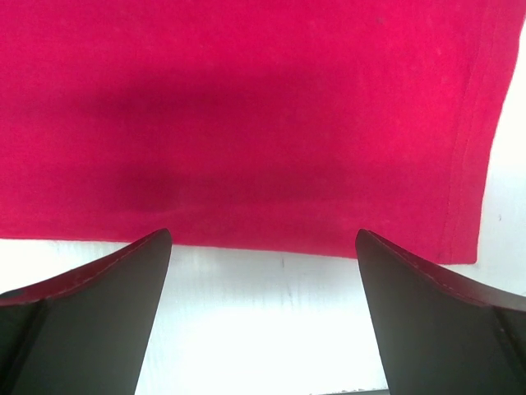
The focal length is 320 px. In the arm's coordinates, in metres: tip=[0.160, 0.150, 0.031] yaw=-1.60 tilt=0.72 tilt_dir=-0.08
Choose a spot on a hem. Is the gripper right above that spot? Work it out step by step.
Hem: pixel (247, 238)
Going straight down, the gripper lands at: (259, 227)
Error right in the image ~ -0.006 m
Error up in the image ~ -0.007 m
Image right, in the arm's axes = (cos(yaw), sin(yaw)) = (cos(-1.60), sin(-1.60)) = (-0.029, -1.000)
Image up, in the arm's axes = (-sin(yaw), cos(yaw)) = (1.000, -0.029)
Move = error right * image right + error up * image up = -0.006 * (-0.029, -1.000) + (-0.007) * (1.000, -0.029) = (-0.007, 0.006) m
New position = tip + move = (0.160, 0.150) + (-0.007, 0.006) = (0.153, 0.156) m
Distance to move = sqrt((-0.007)**2 + 0.006**2) = 0.009 m
Lined up (within 0.02 m)? 0.009 < 0.02, so yes
